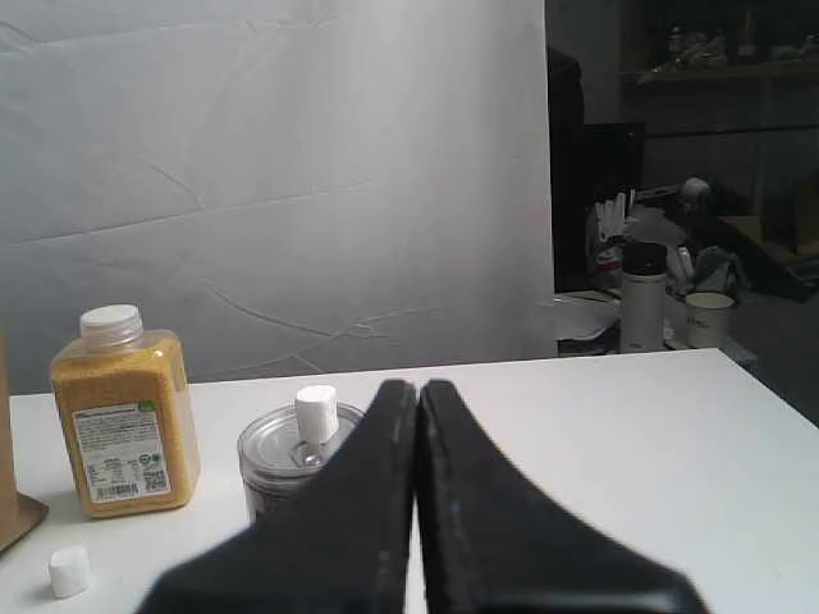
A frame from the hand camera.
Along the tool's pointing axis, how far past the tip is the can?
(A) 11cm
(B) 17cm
B

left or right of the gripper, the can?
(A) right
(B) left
B

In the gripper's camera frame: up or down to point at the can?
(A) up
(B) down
B

